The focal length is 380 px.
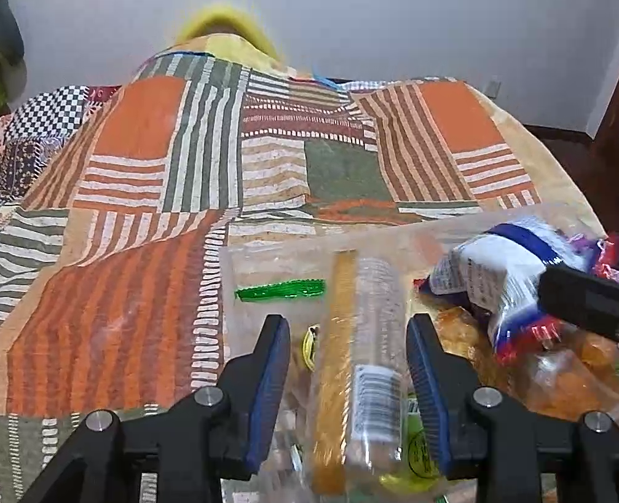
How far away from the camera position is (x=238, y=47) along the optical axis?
2.183 ft

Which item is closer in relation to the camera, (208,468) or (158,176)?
(208,468)

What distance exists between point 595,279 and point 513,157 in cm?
49.6

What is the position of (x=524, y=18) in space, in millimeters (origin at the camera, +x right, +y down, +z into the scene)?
(969, -1074, 1291)

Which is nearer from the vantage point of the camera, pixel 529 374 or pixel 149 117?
pixel 529 374

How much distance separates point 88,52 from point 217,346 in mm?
1477

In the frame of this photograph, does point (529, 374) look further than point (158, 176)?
No

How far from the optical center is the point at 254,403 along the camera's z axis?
3.17 inches

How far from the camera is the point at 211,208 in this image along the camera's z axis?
442 mm

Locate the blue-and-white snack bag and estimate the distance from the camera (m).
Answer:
(485, 275), 0.163 m

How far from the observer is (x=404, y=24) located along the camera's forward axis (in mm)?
1306

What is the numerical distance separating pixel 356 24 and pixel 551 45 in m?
1.04

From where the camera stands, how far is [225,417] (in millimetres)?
76

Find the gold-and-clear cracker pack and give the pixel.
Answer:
(362, 361)

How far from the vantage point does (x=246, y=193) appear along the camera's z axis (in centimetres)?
44.9

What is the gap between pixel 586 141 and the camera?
71.65 inches

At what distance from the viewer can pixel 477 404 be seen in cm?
7.1

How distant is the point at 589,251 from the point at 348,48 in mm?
1461

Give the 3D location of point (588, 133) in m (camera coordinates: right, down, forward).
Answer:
(1.715, -0.722, 1.791)
